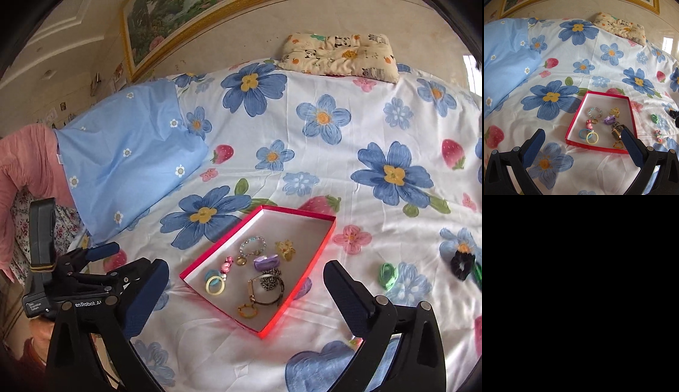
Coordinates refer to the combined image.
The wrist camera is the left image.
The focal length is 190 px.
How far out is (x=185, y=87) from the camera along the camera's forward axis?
0.811 metres

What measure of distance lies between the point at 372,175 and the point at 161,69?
1.477m

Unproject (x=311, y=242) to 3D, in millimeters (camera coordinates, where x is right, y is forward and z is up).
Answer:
(138, 360, -74)

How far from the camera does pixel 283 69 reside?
1.691 feet

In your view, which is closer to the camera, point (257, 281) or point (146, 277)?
point (146, 277)

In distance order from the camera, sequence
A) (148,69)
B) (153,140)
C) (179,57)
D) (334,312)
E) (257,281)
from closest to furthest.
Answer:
(334,312) → (257,281) → (153,140) → (179,57) → (148,69)

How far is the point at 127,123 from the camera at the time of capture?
686 mm

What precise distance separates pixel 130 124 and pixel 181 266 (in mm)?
737

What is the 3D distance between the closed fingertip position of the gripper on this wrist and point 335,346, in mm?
194

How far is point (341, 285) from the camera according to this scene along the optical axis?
83mm

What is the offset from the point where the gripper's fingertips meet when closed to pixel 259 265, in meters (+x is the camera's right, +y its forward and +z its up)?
(0.027, 0.212, -0.077)

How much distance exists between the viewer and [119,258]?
45.2 cm

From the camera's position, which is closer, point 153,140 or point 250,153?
point 250,153

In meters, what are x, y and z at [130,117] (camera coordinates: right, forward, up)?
(-0.554, 0.697, 0.434)

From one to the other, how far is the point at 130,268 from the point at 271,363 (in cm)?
20.1

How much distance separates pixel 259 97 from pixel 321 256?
559mm

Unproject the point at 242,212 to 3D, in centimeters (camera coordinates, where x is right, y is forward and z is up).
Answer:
(-0.6, 51.8, -1.4)

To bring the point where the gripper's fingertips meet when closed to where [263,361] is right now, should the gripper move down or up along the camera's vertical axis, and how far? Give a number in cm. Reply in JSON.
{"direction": "down", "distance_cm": 15.9}

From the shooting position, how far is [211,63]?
814 mm

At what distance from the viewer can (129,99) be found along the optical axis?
68.7cm

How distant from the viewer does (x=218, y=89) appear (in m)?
0.659

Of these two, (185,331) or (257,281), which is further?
(257,281)

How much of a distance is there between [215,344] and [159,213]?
1.644 ft

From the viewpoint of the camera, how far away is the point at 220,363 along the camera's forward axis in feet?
0.587

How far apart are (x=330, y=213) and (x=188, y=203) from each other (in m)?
0.446

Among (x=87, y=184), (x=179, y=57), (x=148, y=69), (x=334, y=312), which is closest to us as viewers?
(x=334, y=312)

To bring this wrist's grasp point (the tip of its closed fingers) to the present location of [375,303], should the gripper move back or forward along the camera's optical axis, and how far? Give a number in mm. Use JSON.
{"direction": "back", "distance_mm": 70}
